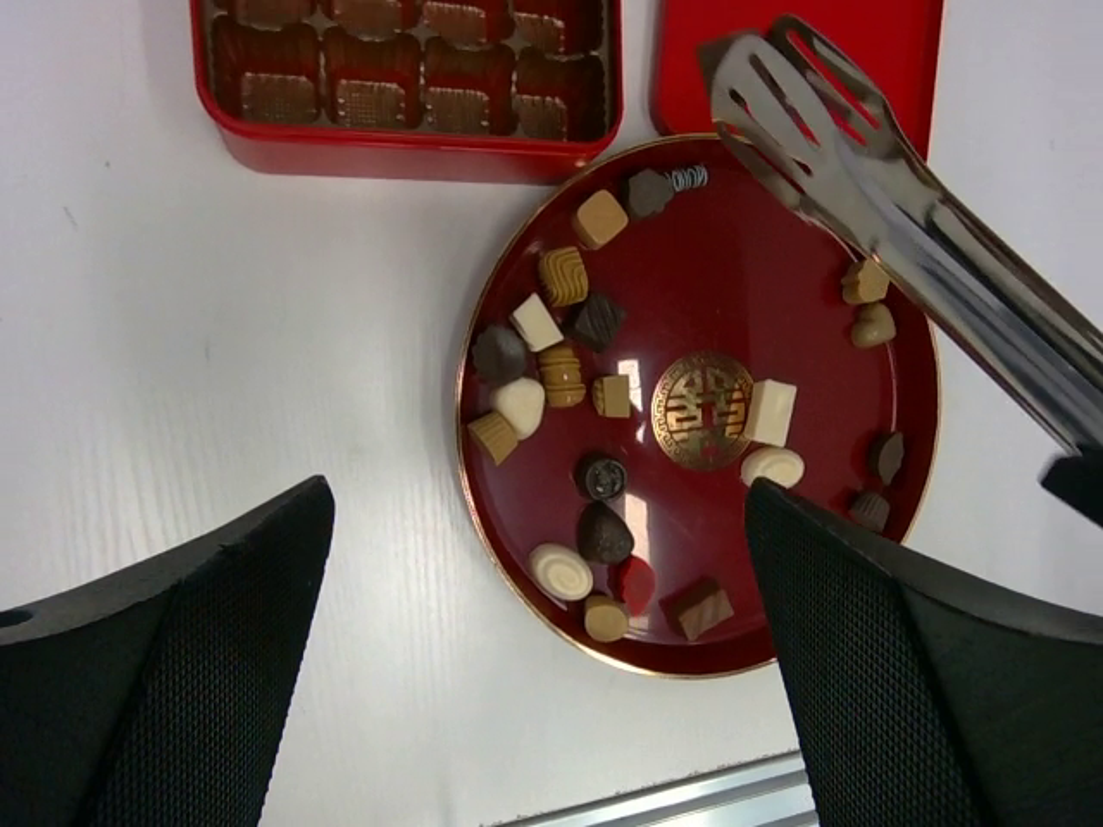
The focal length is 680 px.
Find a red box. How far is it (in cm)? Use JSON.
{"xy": [319, 147], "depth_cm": 28.8}
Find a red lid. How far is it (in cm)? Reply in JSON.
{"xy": [890, 38], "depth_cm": 42.1}
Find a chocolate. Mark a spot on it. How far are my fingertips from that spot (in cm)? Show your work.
Where the fingertips would meet: pixel (537, 500), depth ≈ 14.9 cm
Chocolate: pixel (607, 541), depth ≈ 36.8 cm
Ahead = object depth - fingertip depth = 36.8 - 14.9 = 21.9 cm
Right of the fingertips ≈ 3.3 cm
Down from the fingertips ≈ 4.9 cm
Distance = √(ahead² + right² + down²) = √(21.9² + 3.3² + 4.9²) = 22.7 cm
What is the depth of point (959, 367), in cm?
45.4
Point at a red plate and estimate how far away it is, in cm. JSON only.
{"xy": [721, 276], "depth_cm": 39.6}
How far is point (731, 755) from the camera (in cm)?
42.2
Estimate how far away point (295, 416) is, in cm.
33.6
